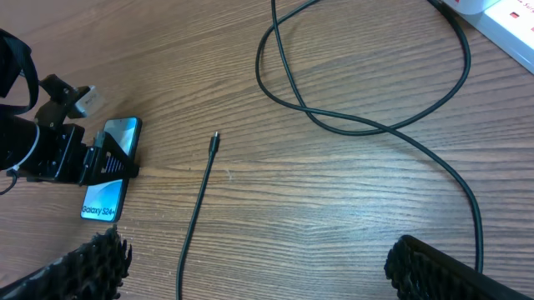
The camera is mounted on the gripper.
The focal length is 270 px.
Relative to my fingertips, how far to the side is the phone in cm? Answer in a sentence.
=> With respect to the gripper tips, the lateral displacement of the phone is 23 centimetres to the left.
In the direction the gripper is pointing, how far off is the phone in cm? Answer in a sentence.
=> Counting only the direction the gripper points, the phone is ahead of the jaw tips by 25 centimetres.
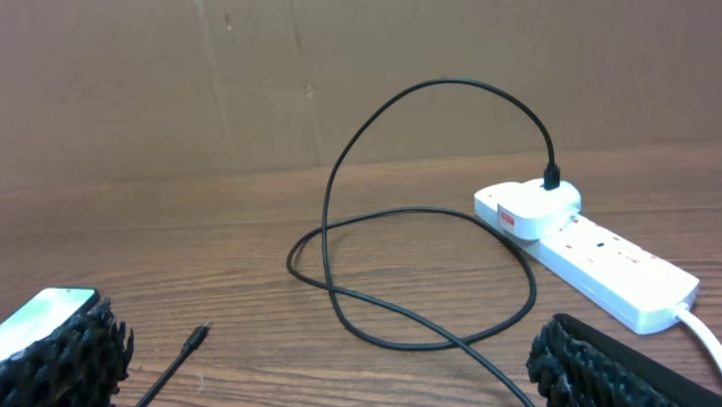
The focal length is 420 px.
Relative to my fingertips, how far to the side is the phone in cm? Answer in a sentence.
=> With respect to the gripper tips, the lateral displacement of the phone is 29 centimetres to the left.
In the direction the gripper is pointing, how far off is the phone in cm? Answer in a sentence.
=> Counting only the direction the gripper points, the phone is ahead of the jaw tips by 26 centimetres.
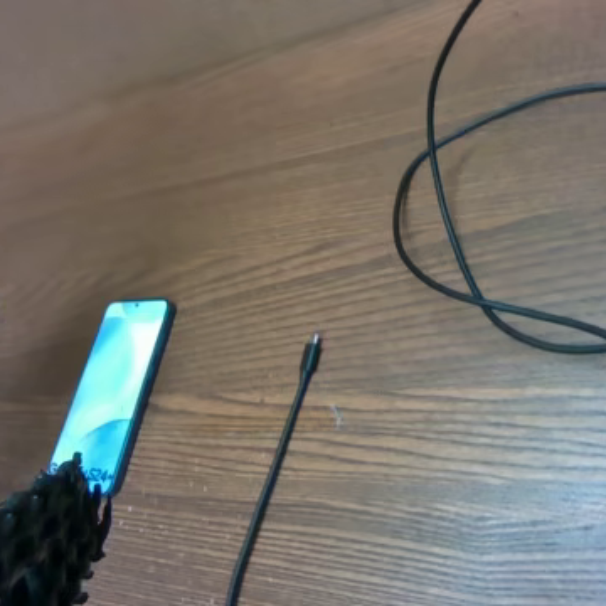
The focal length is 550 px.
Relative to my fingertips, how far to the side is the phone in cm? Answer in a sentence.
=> With respect to the gripper tips, the lateral displacement of the phone is 22 centimetres to the left.
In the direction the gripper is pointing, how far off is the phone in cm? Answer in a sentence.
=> Counting only the direction the gripper points, the phone is ahead of the jaw tips by 28 centimetres.
